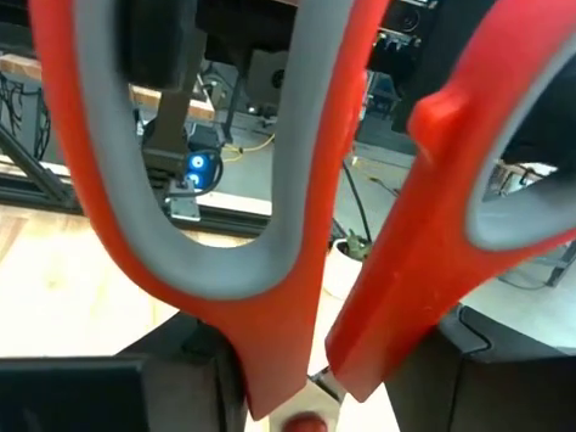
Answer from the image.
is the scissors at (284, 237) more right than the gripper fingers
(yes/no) No.
